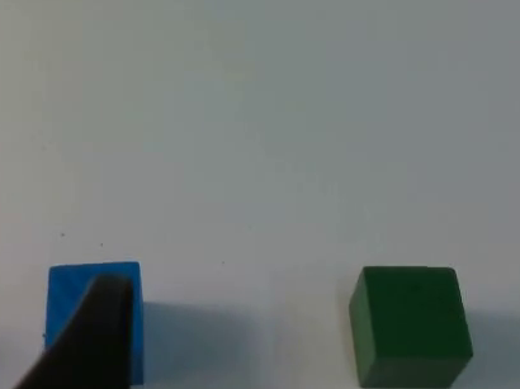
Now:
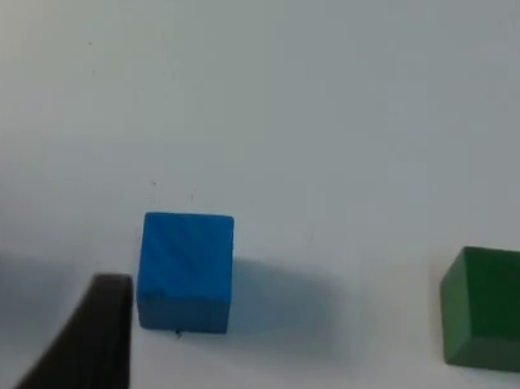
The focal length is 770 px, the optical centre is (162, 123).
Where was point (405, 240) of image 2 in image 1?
[312, 264]
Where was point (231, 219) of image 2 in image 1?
[136, 265]
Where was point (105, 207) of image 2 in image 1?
[14, 263]
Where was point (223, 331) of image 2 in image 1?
[140, 381]
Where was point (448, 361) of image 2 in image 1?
[362, 385]
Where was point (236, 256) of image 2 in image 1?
[146, 301]
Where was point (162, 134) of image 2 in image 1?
[69, 182]
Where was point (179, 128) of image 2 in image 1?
[85, 174]
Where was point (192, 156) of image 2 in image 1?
[99, 202]
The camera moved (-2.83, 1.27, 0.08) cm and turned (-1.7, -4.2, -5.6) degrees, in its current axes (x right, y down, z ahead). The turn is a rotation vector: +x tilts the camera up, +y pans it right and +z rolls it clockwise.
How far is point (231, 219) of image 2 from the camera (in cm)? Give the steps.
Same point in image 1: (136, 265)
Lens distortion: small
With the camera's turn undone = (136, 265) rotated by (1.7, 4.2, 5.6) degrees = (180, 241)
Shift in x = 180 − 231 = -51 px
Pixels from centre = 180 − 162 = 18 px
Depth = (focal length × move right − pixels from centre × move ahead) ÷ shift = (770 × (-2.83) − 18 × 0.08) ÷ (-51) = (-2179.1 − 1.44) ÷ (-51) = -2180.54 ÷ (-51) = 42.8 cm
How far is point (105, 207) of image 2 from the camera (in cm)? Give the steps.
Same point in image 1: (14, 263)
Lens distortion: small
With the camera's turn undone = (14, 263) rotated by (1.7, 4.2, 5.6) degrees = (61, 226)
Shift in x = 61 − 105 = -44 px
Pixels from centre = 61 − 162 = -101 px
Depth = (focal length × move right − pixels from centre × move ahead) ÷ shift = (770 × (-2.83) − (-101) × 0.08) ÷ (-44) = (-2179.1 − (-8.08)) ÷ (-44) = -2171.02 ÷ (-44) = 49.3 cm
